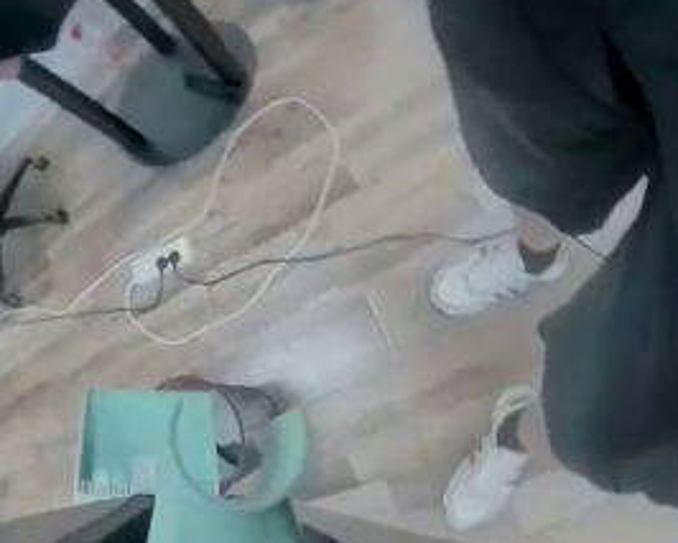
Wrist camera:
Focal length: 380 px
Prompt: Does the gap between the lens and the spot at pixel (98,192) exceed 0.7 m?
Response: Yes

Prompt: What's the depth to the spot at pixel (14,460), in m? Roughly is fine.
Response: 0.96 m

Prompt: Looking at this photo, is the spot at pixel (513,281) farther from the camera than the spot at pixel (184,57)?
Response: No

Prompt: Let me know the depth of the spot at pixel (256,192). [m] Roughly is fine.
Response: 1.00 m

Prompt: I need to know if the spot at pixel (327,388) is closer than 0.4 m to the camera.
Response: No

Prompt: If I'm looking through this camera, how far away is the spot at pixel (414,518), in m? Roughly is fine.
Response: 0.74 m

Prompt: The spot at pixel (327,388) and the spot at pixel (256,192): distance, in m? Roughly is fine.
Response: 0.53 m

